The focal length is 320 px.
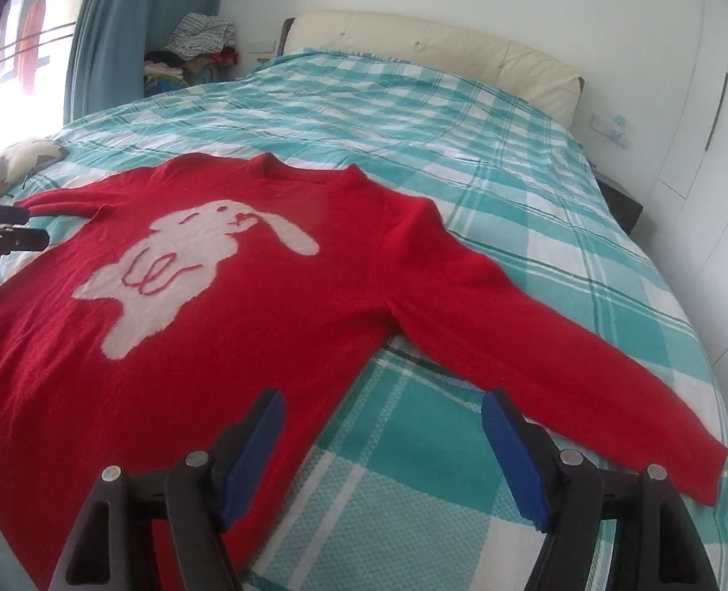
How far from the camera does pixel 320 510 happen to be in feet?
0.410

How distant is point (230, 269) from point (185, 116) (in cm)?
74.4

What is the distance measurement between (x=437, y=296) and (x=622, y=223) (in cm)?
150.2

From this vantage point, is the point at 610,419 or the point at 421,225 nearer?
the point at 610,419

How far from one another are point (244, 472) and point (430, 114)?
1.215m

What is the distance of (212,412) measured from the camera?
14.8 cm

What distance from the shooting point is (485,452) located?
0.160 metres

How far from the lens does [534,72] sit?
43.54 inches

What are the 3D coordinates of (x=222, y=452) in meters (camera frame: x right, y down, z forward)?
(-0.038, 0.041, 0.074)

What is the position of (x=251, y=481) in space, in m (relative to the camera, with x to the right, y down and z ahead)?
(-0.032, 0.051, 0.076)

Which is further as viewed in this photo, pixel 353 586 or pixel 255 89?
pixel 255 89

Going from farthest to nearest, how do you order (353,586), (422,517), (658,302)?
1. (658,302)
2. (422,517)
3. (353,586)

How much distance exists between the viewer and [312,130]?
0.607 m

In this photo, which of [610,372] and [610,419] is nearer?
[610,419]

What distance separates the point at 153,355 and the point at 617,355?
13.47 inches

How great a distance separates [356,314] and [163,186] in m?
0.321

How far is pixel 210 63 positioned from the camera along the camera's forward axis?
163.2 cm

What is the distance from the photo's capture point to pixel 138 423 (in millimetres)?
131

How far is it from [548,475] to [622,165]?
1965 millimetres

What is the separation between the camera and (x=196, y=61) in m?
1.557

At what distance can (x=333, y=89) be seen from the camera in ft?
3.834

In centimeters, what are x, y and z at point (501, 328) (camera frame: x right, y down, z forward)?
(10.2, 2.4, 22.6)

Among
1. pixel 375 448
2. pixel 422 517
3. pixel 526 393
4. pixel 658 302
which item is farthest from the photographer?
pixel 658 302
